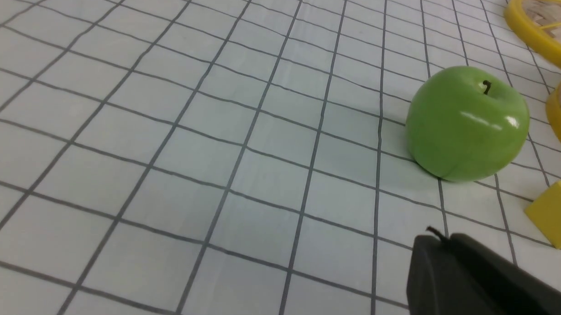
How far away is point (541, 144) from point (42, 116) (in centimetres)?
40.6

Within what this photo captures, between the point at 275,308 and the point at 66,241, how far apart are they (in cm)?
11.2

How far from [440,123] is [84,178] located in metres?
0.226

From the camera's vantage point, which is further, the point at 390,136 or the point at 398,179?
the point at 390,136

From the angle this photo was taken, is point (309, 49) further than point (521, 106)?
Yes

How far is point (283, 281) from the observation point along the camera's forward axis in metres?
0.224

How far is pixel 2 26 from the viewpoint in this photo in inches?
11.86

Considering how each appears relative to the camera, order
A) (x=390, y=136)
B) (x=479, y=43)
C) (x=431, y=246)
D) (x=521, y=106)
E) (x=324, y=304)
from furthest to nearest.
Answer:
(x=479, y=43), (x=390, y=136), (x=521, y=106), (x=324, y=304), (x=431, y=246)

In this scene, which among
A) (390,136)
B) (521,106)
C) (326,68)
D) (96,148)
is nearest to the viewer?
(96,148)

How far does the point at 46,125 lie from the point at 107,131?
0.113 ft

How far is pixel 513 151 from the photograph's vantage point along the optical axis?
11.00 inches

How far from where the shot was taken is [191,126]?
283 mm

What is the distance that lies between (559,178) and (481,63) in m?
0.164

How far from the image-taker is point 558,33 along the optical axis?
20.58 inches

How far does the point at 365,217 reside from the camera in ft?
0.882

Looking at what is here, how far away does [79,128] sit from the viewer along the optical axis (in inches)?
10.16

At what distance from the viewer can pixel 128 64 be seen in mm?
308

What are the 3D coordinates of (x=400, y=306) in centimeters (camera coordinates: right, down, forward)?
(6.7, 8.4, 23.2)

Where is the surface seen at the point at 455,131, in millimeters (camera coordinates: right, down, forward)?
(116, -17, 275)

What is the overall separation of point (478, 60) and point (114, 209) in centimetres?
41.6

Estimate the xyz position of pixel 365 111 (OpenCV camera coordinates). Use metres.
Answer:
(0.071, -0.039, 0.345)

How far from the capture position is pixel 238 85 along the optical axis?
0.326 m
